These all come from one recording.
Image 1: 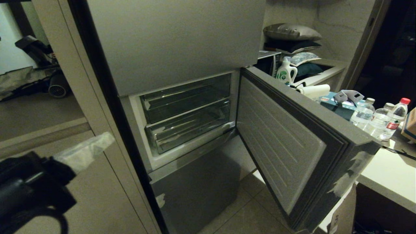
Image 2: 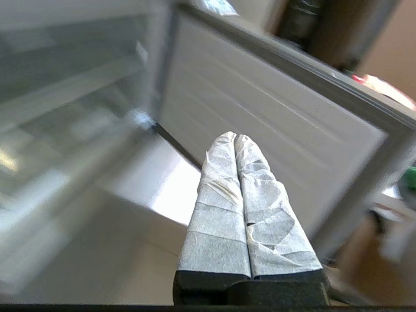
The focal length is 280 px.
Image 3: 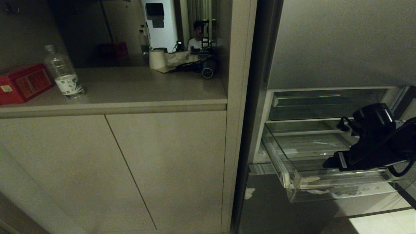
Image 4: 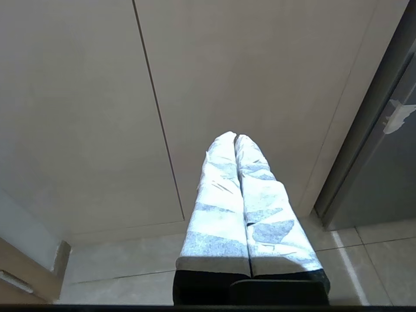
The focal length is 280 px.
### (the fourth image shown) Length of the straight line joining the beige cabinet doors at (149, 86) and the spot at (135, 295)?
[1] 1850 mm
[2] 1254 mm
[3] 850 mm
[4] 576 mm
[3] 850 mm

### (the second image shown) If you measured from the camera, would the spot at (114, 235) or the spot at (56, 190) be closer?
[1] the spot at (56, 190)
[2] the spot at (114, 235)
[1] the spot at (56, 190)

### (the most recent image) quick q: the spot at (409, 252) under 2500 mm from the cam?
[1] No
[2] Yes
[2] Yes

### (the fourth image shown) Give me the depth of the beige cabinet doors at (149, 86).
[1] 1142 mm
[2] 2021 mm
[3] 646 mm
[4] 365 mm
[3] 646 mm

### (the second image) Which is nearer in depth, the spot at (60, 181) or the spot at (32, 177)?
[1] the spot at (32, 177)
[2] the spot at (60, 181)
[1] the spot at (32, 177)

